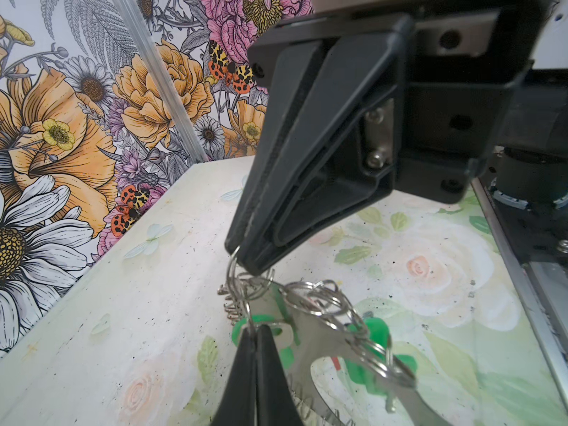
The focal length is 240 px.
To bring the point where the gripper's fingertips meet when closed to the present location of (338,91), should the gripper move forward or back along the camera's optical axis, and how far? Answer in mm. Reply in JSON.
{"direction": "back", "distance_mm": 19}

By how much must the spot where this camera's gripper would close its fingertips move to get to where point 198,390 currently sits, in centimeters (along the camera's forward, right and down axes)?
(17.0, -8.5, 13.8)

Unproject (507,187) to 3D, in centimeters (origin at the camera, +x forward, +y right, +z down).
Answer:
(32.3, 26.8, -3.0)

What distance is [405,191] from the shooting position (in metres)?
0.12

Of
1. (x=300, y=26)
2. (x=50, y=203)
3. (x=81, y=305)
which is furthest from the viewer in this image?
(x=50, y=203)

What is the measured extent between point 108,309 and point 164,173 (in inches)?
17.72

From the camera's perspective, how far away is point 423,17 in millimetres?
83

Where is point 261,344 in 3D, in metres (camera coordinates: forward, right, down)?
(0.083, -0.008, 0.042)

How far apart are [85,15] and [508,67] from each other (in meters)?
0.81

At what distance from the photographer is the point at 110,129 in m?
0.57

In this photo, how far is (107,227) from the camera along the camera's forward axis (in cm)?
56.8

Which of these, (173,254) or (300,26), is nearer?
(300,26)

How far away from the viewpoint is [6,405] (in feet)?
1.00

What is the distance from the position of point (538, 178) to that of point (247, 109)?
62.6 centimetres

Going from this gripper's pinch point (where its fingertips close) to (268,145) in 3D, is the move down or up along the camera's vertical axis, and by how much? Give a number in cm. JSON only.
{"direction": "up", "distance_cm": 7.0}

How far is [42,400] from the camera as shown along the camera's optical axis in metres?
0.30

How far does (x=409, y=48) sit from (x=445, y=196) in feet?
0.19

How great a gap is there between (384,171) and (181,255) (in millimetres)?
433

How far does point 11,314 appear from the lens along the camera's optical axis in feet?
1.33

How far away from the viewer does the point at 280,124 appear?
8.2cm

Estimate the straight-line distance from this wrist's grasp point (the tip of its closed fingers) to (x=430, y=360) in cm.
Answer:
22.1

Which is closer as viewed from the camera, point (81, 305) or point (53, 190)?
point (81, 305)

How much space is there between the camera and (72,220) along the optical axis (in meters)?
0.50

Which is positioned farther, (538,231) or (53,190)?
(53,190)

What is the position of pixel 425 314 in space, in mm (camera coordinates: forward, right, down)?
(273, 145, 99)

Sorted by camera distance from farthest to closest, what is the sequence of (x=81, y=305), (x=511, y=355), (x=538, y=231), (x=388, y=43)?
(x=81, y=305), (x=538, y=231), (x=511, y=355), (x=388, y=43)

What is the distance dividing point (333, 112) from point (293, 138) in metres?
0.01
